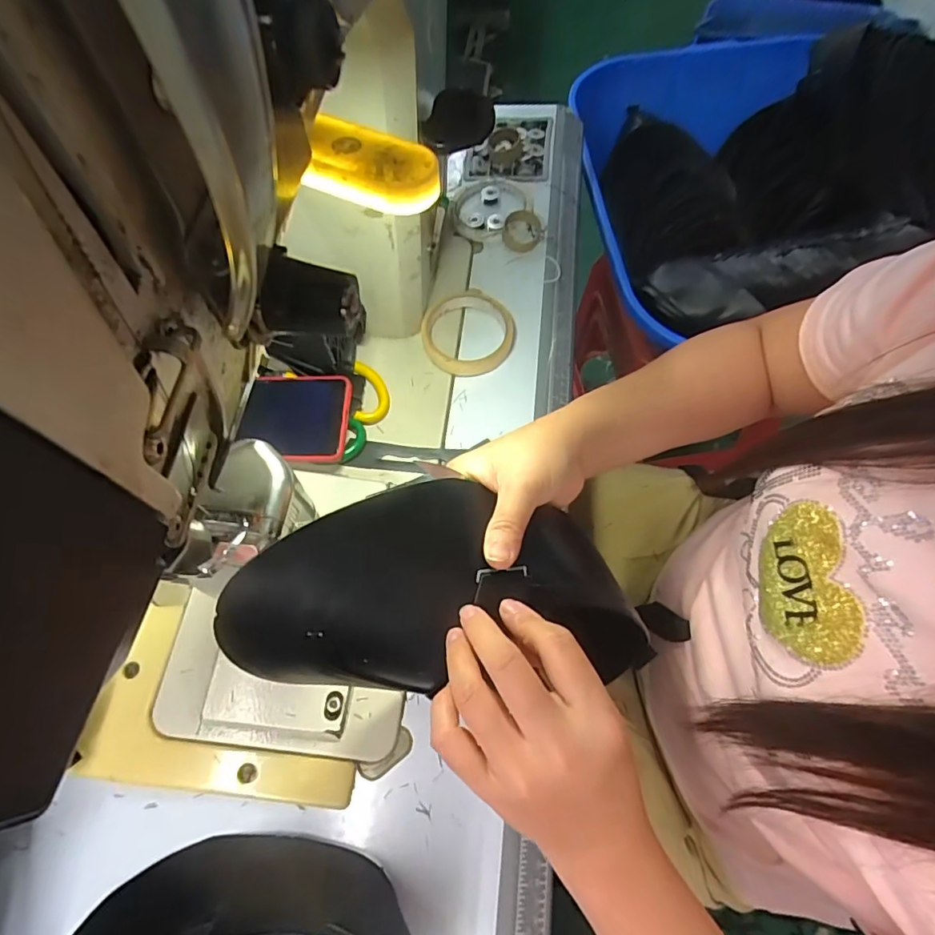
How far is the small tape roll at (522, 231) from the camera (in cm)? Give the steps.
Edge pixels: (522, 209), (522, 253)
Actual size ≈ 4.9 cm
Size in pixels = 253 − 209 = 44 px
Focal length ≈ 510 px
Depth = focal length × actual size / size in pixels = 510 × 4.9 / 44 = 56.8 cm
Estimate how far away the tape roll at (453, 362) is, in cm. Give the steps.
Edge pixels: (420, 333), (516, 333)
Actual size ≈ 9.5 cm
Size in pixels = 516 − 420 = 96 px
Depth = focal length × actual size / size in pixels = 510 × 9.5 / 96 = 50.5 cm
